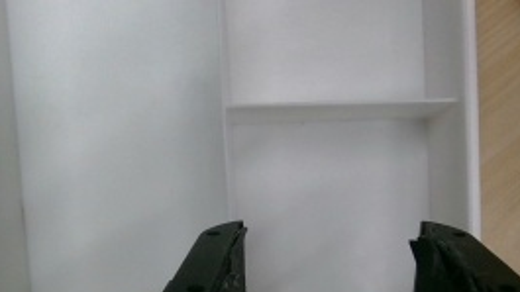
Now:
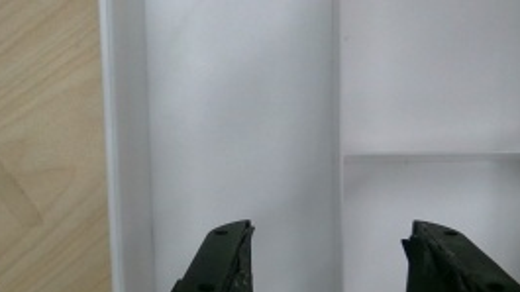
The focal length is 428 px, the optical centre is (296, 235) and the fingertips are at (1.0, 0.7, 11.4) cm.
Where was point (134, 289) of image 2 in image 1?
out of view
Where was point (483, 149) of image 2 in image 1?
[378, 100]
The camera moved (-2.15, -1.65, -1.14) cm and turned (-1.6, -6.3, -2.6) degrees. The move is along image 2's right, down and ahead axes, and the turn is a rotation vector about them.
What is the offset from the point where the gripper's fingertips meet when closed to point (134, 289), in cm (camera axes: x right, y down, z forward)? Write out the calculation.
Same point in image 1: out of view, so can't triangulate
Estimated depth ≈ 15.3 cm
Right of the camera = (x - centre x) * depth / focal length = (134 - 296) * 15.3 / 428 = -5.8 cm
Down from the camera = (y - centre y) * depth / focal length = (289 - 235) * 15.3 / 428 = 1.9 cm
Offset = (right, down, depth) - fingertips = (-5.8, 1.9, 15.3) - (1.0, 0.7, 11.4) = (-6.8, 1.2, 3.9) cm
Between the fingers? no
